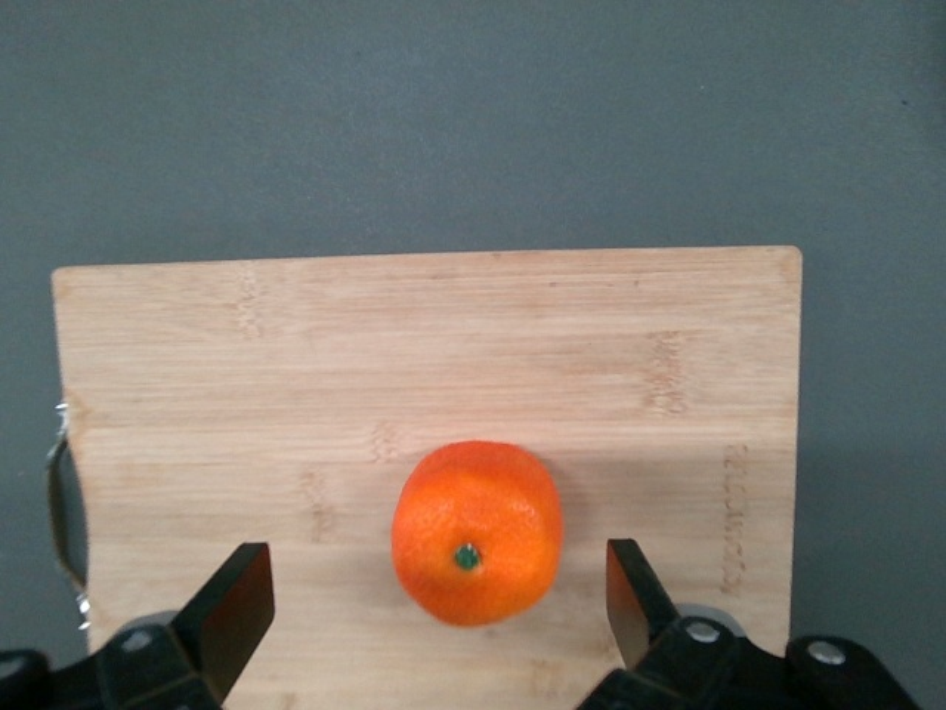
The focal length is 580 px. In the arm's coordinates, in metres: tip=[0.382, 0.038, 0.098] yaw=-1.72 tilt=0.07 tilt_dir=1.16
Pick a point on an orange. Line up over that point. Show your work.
Orange: pixel (478, 516)
Where the gripper would land: (455, 530)
Error right in the image ~ 0.008 m
Error up in the image ~ 0.004 m
Image right, in the arm's axes = (cos(yaw), sin(yaw)) = (cos(-1.72), sin(-1.72)) = (-0.149, -0.989)
Image up, in the arm's axes = (-sin(yaw), cos(yaw)) = (0.989, -0.149)
Move = error right * image right + error up * image up = 0.008 * (-0.149, -0.989) + 0.004 * (0.989, -0.149) = (0.003, -0.009) m
Goal = tip + move = (0.382, 0.038) + (0.003, -0.009) = (0.385, 0.029) m
Distance to move = sqrt(0.003**2 + (-0.009)**2) = 0.009 m
Lined up to begin with (within 0.02 m)? 0.009 < 0.02, so yes
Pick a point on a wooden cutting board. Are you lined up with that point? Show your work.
Wooden cutting board: pixel (254, 400)
Where the gripper would land: (455, 530)
Error right in the image ~ -0.097 m
Error up in the image ~ 0.039 m
Image right, in the arm's axes = (cos(yaw), sin(yaw)) = (cos(-1.72), sin(-1.72)) = (-0.149, -0.989)
Image up, in the arm's axes = (-sin(yaw), cos(yaw)) = (0.989, -0.149)
Move = error right * image right + error up * image up = -0.097 * (-0.149, -0.989) + 0.039 * (0.989, -0.149) = (0.053, 0.090) m
Goal = tip + move = (0.382, 0.038) + (0.053, 0.090) = (0.435, 0.128) m
Distance to move = sqrt(0.053**2 + 0.090**2) = 0.104 m
Lined up (within 0.02 m)? 0.104 >= 0.02, so no
